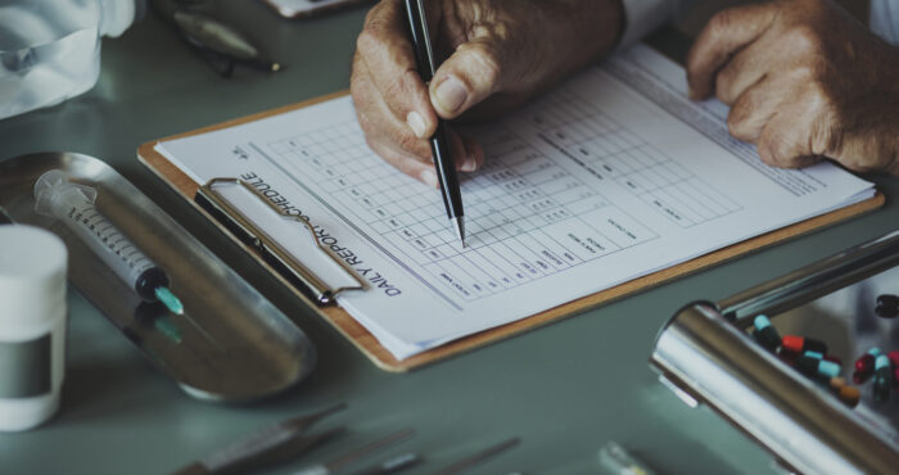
What's the depth of the clipboard at [477, 338] in this frame?
=> About 0.706 meters
depth of point [222, 184]
=> About 0.789 meters
Less than 1.3 meters from the camera: is that where the syringe is? Yes or no?
=> Yes
Can you tell how far the metal clip on clipboard at [271, 245] is from the camera?
=> About 0.742 meters
How much distance lies between the metal clip on clipboard at [271, 245] and the clipboard at [477, 338], point to point?
=> About 0.112 meters
Of the white paper form at [522, 206] and point [644, 94], which is a longer way from the camera?
=> Point [644, 94]
